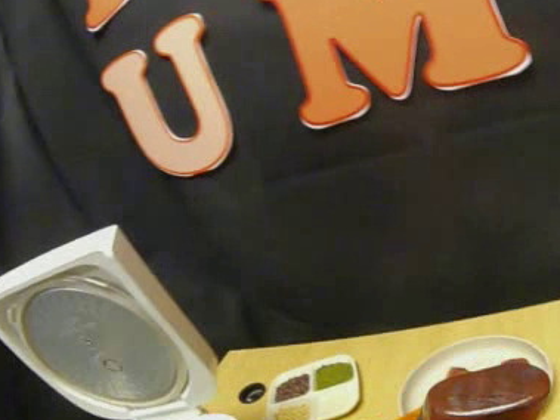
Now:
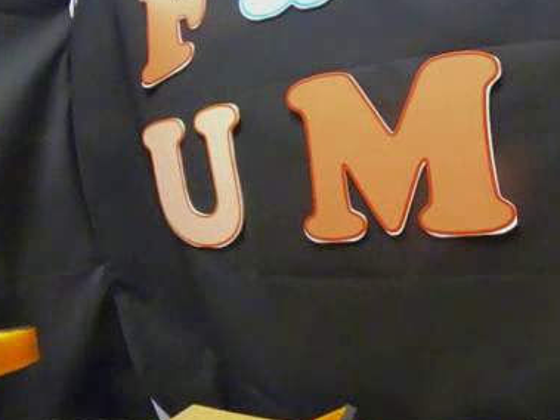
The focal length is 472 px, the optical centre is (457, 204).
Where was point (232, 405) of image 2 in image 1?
[267, 340]
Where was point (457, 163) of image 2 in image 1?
[455, 9]
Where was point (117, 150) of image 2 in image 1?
[78, 104]
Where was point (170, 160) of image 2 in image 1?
[138, 94]
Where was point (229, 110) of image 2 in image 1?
[191, 20]
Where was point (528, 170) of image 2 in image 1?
[529, 7]
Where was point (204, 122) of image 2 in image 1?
[166, 41]
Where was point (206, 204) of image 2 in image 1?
[187, 127]
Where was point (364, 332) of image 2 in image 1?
[392, 217]
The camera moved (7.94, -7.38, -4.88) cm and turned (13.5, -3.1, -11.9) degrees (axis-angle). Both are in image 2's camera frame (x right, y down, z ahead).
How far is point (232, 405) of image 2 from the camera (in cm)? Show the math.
Same point in image 1: (267, 340)
Lens distortion: too large to triangulate
Estimated depth ~ 94.6 cm
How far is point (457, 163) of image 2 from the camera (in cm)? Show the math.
Same point in image 1: (455, 9)
Lens distortion: too large to triangulate
Estimated depth ~ 74.5 cm
